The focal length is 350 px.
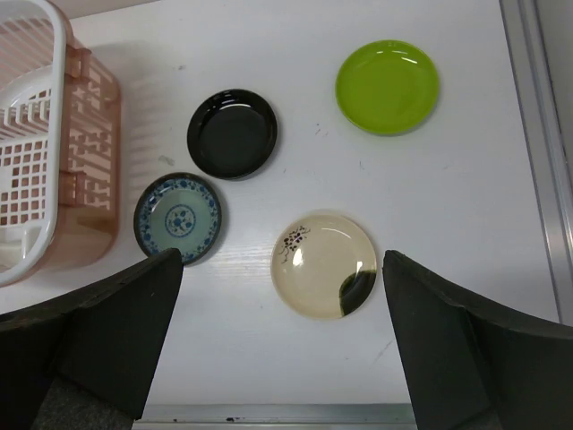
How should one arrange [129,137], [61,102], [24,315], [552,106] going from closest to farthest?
[24,315] < [61,102] < [552,106] < [129,137]

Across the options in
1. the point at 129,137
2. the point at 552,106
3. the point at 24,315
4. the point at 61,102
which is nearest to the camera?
the point at 24,315

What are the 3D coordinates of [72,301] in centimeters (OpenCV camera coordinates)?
(-5.6, 2.3, 8.8)

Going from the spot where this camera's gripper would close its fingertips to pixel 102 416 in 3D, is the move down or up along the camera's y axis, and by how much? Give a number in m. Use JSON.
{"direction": "down", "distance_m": 0.034}

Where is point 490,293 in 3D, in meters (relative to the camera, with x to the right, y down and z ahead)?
(0.266, 0.110, 0.473)

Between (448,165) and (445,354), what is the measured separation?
0.47 metres

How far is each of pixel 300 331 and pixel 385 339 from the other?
12.0 centimetres

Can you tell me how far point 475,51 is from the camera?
1.730 ft

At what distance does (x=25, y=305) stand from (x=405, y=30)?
2.552 ft

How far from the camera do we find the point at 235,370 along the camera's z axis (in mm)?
517

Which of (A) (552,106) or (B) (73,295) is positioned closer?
(B) (73,295)

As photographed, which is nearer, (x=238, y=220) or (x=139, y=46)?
(x=238, y=220)

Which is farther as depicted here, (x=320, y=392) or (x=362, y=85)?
(x=362, y=85)

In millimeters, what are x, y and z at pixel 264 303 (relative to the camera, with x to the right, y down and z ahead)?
(-44, 135, 525)

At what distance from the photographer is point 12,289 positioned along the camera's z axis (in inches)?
23.73

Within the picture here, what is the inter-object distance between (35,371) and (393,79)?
22.14 inches

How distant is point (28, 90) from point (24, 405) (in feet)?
2.54

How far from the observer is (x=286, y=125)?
1.843 ft

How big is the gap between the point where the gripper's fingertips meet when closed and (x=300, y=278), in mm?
376

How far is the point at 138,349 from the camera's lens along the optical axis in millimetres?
109

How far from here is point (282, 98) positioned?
57.0cm

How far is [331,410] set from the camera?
1.595 ft

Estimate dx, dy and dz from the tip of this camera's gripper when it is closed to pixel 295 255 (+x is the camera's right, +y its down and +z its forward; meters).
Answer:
(0.007, 0.045, 0.374)

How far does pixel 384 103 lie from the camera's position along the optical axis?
1.750ft

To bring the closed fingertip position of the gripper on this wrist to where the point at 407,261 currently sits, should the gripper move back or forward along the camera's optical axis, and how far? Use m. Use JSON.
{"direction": "back", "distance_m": 0.024}

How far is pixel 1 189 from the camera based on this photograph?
24.57 inches

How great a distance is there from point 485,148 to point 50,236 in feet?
1.94
